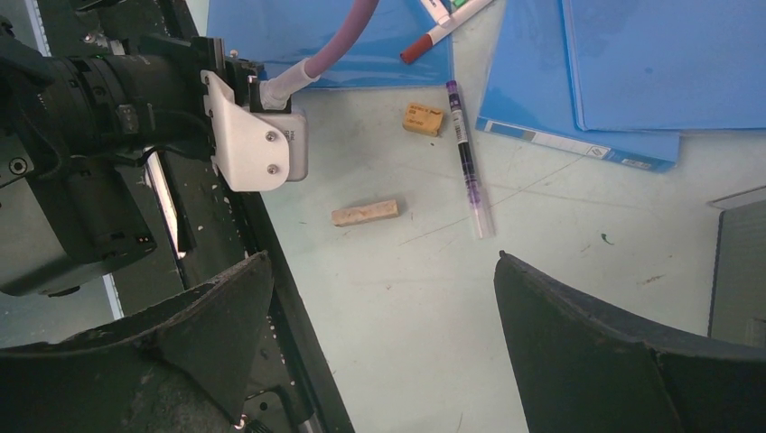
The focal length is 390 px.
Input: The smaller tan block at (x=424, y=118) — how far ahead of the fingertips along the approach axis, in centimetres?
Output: Roughly 19.5 cm.
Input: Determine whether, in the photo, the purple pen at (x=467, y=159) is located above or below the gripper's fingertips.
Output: Above.
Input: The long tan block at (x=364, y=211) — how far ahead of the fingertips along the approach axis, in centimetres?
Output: Roughly 12.2 cm.
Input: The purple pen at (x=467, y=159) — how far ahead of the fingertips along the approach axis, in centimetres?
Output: Roughly 16.5 cm.
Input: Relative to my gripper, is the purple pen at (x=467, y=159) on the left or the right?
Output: Right.
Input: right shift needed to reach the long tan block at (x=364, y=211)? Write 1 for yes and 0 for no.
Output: 0
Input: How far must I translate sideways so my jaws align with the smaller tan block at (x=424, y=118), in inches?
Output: Right 1.4 in.
